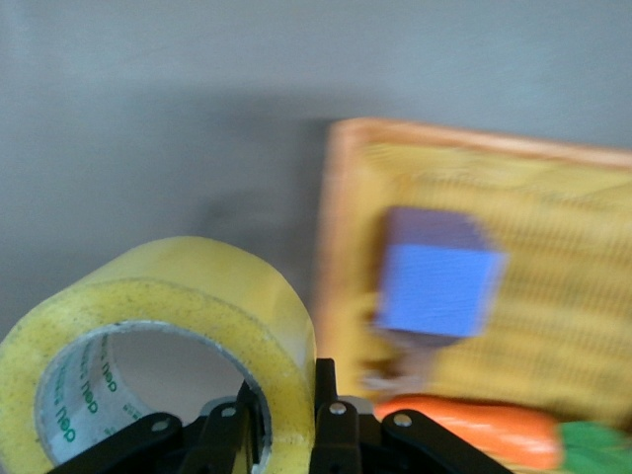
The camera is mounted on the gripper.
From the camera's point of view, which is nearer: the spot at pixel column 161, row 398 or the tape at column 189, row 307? tape at column 189, row 307
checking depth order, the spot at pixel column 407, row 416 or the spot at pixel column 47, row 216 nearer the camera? spot at pixel column 407, row 416
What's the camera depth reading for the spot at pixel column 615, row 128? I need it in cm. 25.1
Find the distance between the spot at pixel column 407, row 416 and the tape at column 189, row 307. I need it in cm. 7.0
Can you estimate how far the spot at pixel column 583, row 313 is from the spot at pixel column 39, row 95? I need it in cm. 45.8
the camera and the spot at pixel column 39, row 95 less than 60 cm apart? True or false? True.
